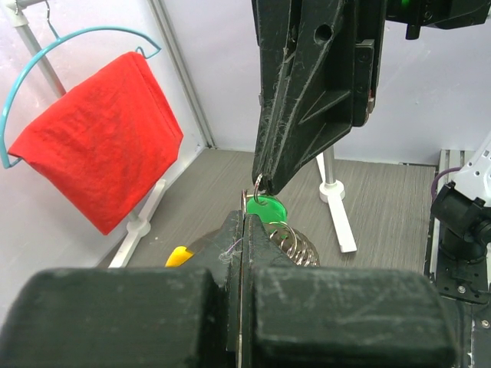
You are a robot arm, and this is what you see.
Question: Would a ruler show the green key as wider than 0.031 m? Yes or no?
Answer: no

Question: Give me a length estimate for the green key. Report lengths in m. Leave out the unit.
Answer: 0.02

